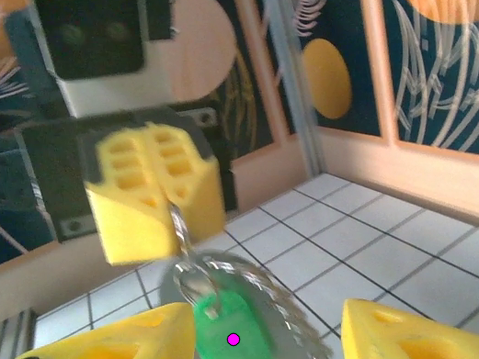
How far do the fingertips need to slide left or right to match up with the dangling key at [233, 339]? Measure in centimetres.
Approximately 1.1 centimeters left.
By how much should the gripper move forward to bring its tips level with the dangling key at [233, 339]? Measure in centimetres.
Roughly 1.6 centimeters.
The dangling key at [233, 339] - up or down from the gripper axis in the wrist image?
Nudge it down.
